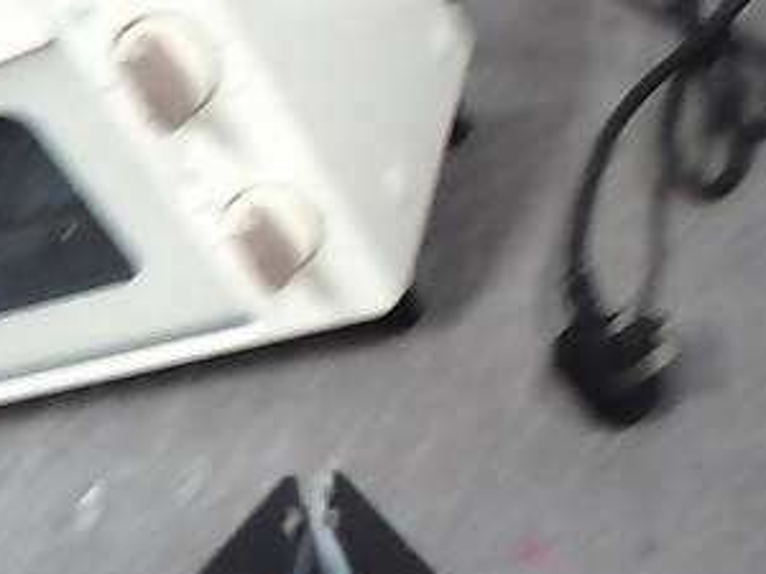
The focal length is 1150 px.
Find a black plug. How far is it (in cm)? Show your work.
Pixel: (614, 360)
Opposite edges: (615, 315), (615, 424)
Apparent size = 424 - 315 = 109 px
True size ≈ 3.6 cm
Depth = focal length * true size / apparent size = 1150 * 3.6 / 109 = 38.0 cm
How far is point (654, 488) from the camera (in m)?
0.35
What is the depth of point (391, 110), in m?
0.47
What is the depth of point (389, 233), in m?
0.44
